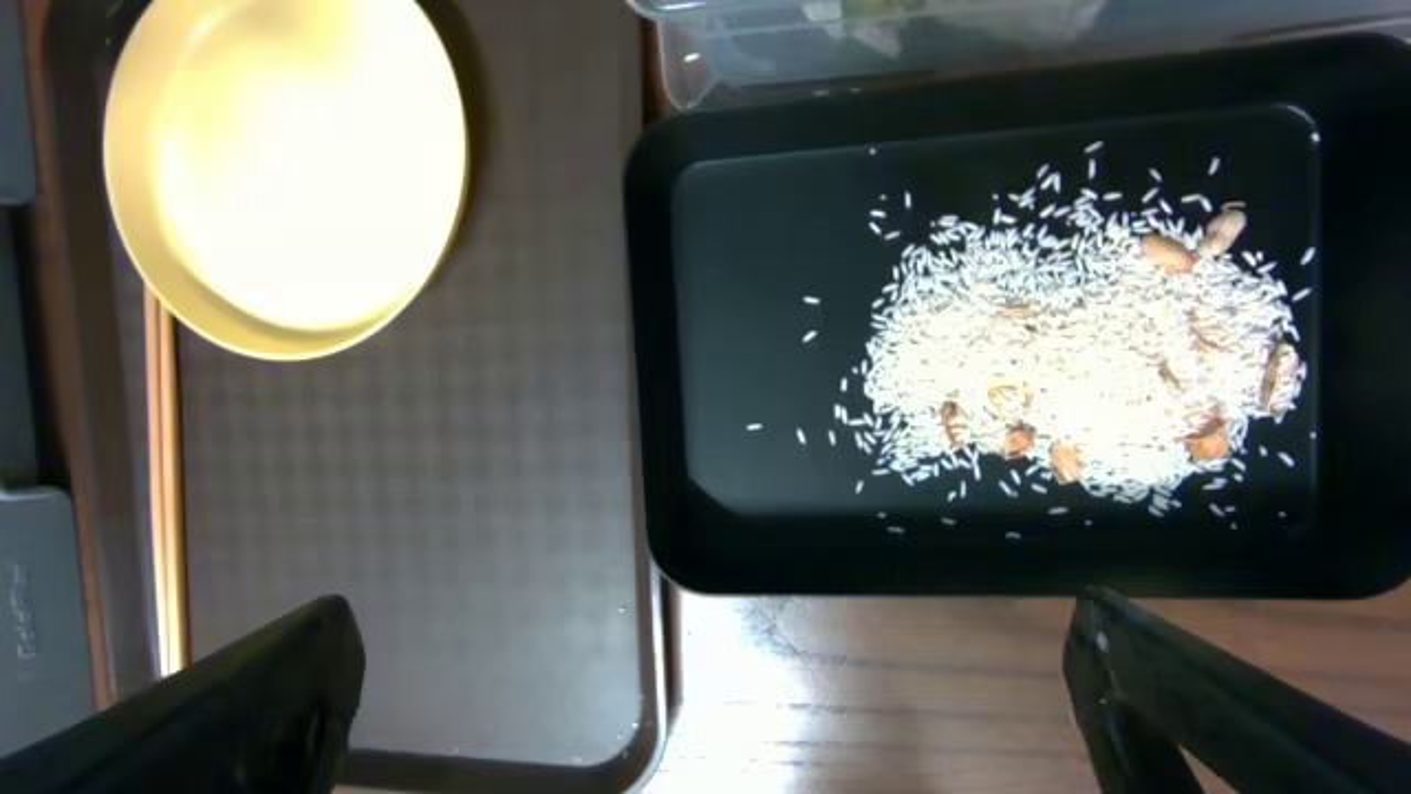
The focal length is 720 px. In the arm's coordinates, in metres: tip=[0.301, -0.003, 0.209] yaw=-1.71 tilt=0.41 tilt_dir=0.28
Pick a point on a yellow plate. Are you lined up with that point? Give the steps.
Yellow plate: pixel (287, 155)
Where the gripper would land: (787, 446)
Error right in the picture ≈ -0.236 m
Error up in the picture ≈ 0.132 m
Picture right, in the arm's axes = (cos(yaw), sin(yaw)) = (cos(-1.71), sin(-1.71)) = (-0.139, -0.990)
Picture up, in the arm's axes = (-sin(yaw), cos(yaw)) = (0.990, -0.139)
Move = error right × picture right + error up × picture up = -0.236 × (-0.139, -0.990) + 0.132 × (0.990, -0.139) = (0.163, 0.215) m
Target = tip + move = (0.301, -0.003) + (0.163, 0.215) = (0.464, 0.212) m
Length of the move = √(0.163² + 0.215²) = 0.270 m
Lined up (within 0.02 m)? 0.270 ≥ 0.02, so no
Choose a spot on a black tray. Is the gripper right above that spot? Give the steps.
Black tray: pixel (757, 184)
Where the gripper would land: (787, 446)
Error right in the picture ≈ -0.015 m
Error up in the picture ≈ 0.111 m
Picture right, in the arm's axes = (cos(yaw), sin(yaw)) = (cos(-1.71), sin(-1.71)) = (-0.139, -0.990)
Picture up, in the arm's axes = (-sin(yaw), cos(yaw)) = (0.990, -0.139)
Move = error right × picture right + error up × picture up = -0.015 × (-0.139, -0.990) + 0.111 × (0.990, -0.139) = (0.112, -0.001) m
Target = tip + move = (0.301, -0.003) + (0.112, -0.001) = (0.413, -0.004) m
Length of the move = √(0.112² + (-0.001)²) = 0.112 m
Lined up (within 0.02 m)? 0.112 ≥ 0.02, so no
